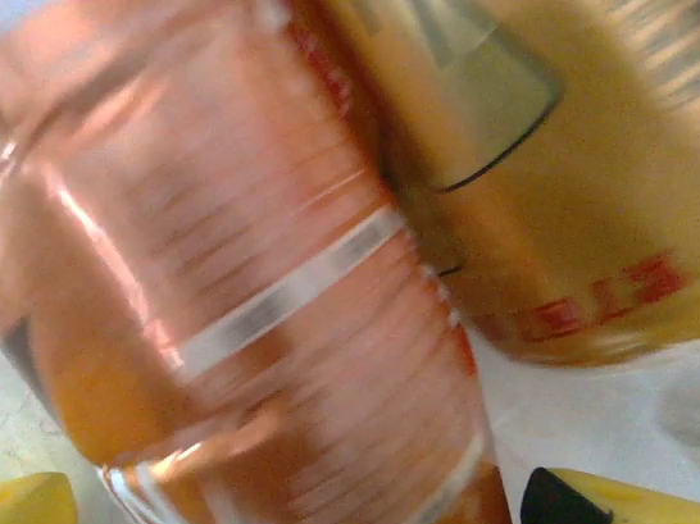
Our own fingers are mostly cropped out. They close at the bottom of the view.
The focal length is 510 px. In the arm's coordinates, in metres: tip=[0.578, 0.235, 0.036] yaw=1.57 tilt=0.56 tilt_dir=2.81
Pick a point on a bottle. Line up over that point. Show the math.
Bottle: at (295, 365)
Where the gripper would land: (299, 499)
Error right in the image ≈ -0.009 m
Error up in the image ≈ 0.026 m
Image right, in the arm's axes = (cos(yaw), sin(yaw)) = (cos(1.57), sin(1.57)) = (0.001, 1.000)
Image up, in the arm's axes = (-sin(yaw), cos(yaw)) = (-1.000, 0.001)
Move = error right × image right + error up × image up = -0.009 × (0.001, 1.000) + 0.026 × (-1.000, 0.001) = (-0.026, -0.009) m
Goal = tip + move = (0.578, 0.235) + (-0.026, -0.009) = (0.552, 0.226) m
Distance to move = √((-0.026)² + (-0.009)²) = 0.028 m
Lined up already (within 0.02 m)? 0.028 ≥ 0.02, so no
